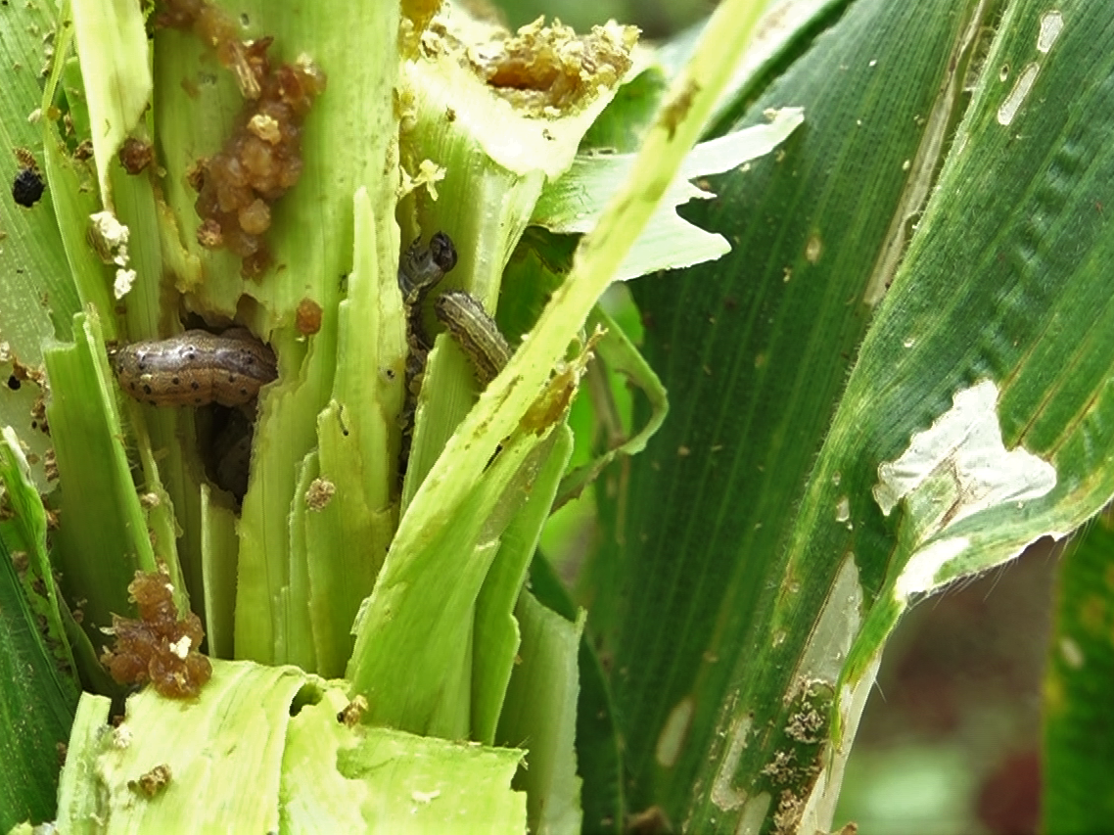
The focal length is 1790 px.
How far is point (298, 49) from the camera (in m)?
0.201
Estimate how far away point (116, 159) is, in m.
0.211
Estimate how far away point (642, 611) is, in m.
0.273
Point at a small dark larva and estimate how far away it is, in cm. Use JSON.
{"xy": [195, 369], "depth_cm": 21.2}
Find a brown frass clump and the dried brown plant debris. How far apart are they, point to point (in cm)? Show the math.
Brown frass clump: at (254, 128), depth ~ 20.3 cm
Dried brown plant debris: at (159, 642), depth ~ 21.1 cm
Offset in the image plane ~ 6.1 cm
Depth offset = 21.1 - 20.3 = 0.8 cm
Straight-line distance = sqrt(offset in the image plane**2 + depth offset**2) = sqrt(6.1**2 + 0.8**2) = 6.2 cm
